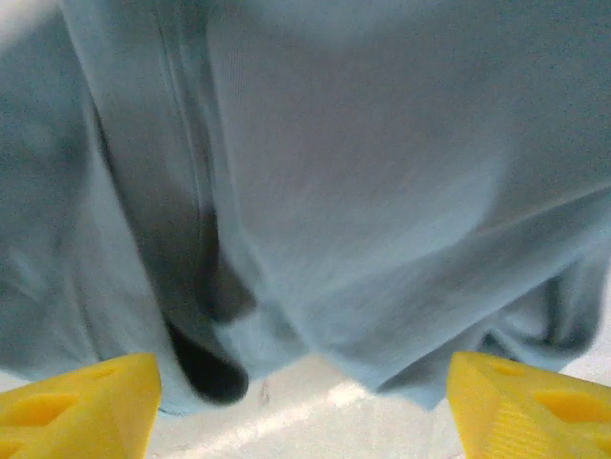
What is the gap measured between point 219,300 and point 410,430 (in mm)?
126

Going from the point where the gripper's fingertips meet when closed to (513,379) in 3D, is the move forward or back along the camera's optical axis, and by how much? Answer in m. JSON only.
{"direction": "back", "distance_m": 0.019}

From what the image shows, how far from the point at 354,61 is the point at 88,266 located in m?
0.120

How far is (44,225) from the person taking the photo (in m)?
0.133

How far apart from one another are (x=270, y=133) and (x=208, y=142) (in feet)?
0.073

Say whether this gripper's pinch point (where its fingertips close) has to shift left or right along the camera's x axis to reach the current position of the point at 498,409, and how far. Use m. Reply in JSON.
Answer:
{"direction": "right", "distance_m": 0.037}

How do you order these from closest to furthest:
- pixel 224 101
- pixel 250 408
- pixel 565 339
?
pixel 224 101 → pixel 250 408 → pixel 565 339

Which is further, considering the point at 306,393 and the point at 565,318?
the point at 565,318

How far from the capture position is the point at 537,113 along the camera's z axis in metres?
0.136

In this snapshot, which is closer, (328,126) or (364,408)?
(328,126)

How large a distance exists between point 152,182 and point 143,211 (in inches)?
0.43

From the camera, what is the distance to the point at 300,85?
0.431 feet

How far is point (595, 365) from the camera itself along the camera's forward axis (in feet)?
0.810

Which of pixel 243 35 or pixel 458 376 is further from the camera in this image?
pixel 243 35

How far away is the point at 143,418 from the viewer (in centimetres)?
8.6

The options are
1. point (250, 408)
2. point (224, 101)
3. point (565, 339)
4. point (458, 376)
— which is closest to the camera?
point (458, 376)

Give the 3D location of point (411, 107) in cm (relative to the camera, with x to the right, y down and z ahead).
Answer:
(4.0, -4.4, 13.3)

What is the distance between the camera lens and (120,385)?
0.076 metres

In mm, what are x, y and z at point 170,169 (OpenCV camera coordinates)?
(-47, -22, 134)

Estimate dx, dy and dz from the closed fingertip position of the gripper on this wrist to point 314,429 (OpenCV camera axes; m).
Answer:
(0.006, 0.057, 0.081)

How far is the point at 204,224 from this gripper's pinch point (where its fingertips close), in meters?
0.070

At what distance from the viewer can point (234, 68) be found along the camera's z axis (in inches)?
5.11

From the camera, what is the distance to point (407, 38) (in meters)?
0.134

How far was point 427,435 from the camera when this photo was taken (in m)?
0.195

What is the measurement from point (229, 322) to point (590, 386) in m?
0.111

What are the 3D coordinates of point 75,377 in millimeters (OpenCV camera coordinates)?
(-46, 30, 77)

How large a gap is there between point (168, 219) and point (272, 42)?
0.073 meters
